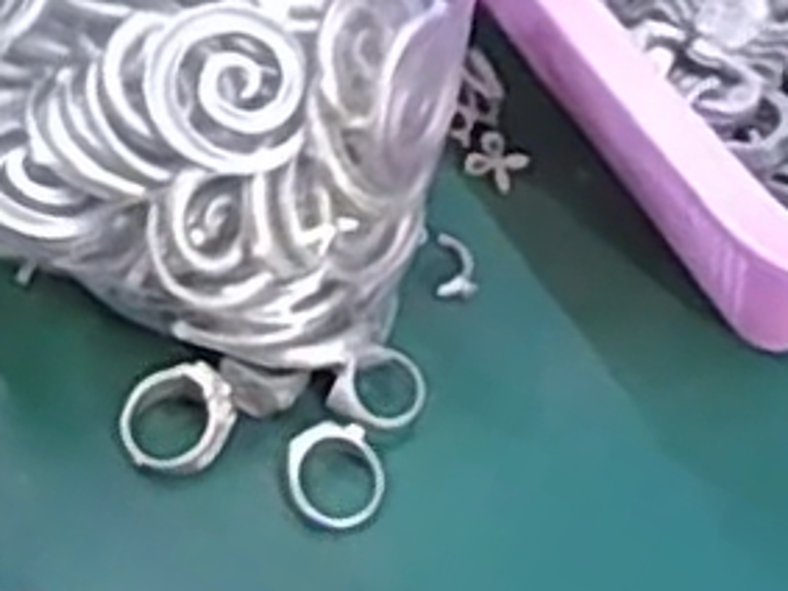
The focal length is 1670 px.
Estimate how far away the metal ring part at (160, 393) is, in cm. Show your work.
Edge pixels: (117, 419), (238, 419)
Actual size ≈ 2.9 cm
Apparent size = 238 - 117 = 121 px
Depth = focal length × actual size / apparent size = 1670 × 2.9 / 121 = 40.0 cm
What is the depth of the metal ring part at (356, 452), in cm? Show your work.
Edge pixels: (335, 421), (335, 534)
Actual size ≈ 2.7 cm
Apparent size = 534 - 421 = 113 px
Depth = focal length × actual size / apparent size = 1670 × 2.7 / 113 = 39.9 cm
